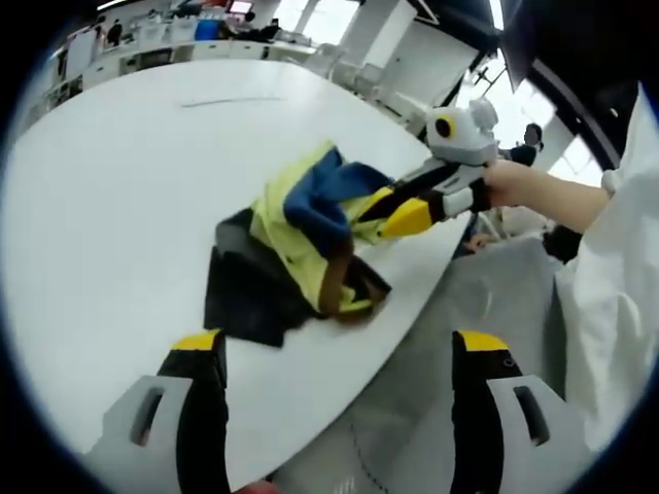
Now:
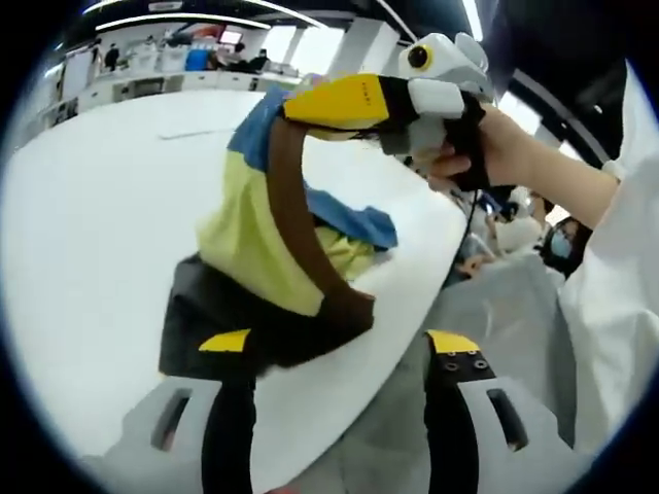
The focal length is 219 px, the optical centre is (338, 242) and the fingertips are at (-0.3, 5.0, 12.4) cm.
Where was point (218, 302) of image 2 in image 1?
[263, 261]
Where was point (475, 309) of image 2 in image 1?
[478, 284]
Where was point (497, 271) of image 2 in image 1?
[501, 251]
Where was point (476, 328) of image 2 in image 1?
[477, 302]
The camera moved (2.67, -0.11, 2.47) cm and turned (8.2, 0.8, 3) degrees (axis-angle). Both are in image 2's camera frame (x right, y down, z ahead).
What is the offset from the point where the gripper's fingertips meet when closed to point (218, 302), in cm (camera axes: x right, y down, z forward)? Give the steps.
Same point in image 1: (263, 261)
Lens distortion: too large to triangulate
Estimated depth ≈ 15.5 cm
Right of the camera ≈ -9.8 cm
Down from the camera ≈ 4.9 cm
From the fingertips = (right, down, depth) − fingertips = (-9.8, 4.9, 15.5) − (-0.3, 5.0, 12.4) = (-9.5, -0.1, 3.1) cm
Between the fingers? no
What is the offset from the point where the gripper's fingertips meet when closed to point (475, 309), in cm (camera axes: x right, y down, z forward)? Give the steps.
Same point in image 1: (478, 284)
Lens distortion: too large to triangulate
Estimated depth ≈ 25.3 cm
Right of the camera ≈ 19.2 cm
Down from the camera ≈ 9.4 cm
From the fingertips = (right, down, depth) − fingertips = (19.2, 9.4, 25.3) − (-0.3, 5.0, 12.4) = (19.5, 4.4, 12.9) cm
Between the fingers? no
